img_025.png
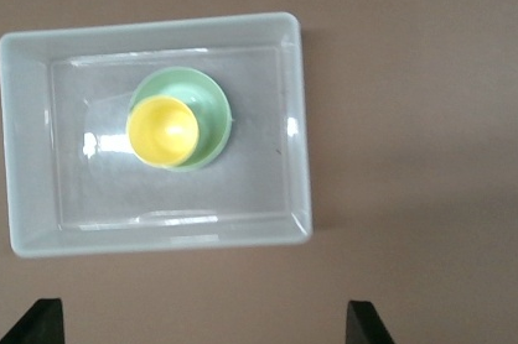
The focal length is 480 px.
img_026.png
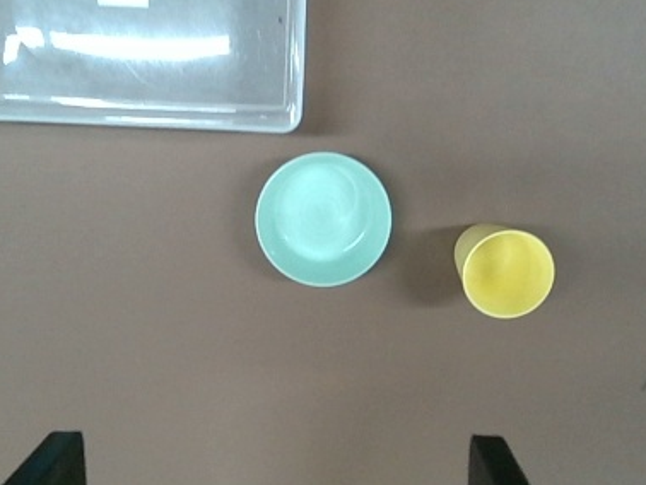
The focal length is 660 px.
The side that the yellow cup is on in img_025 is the left.
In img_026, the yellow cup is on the right.
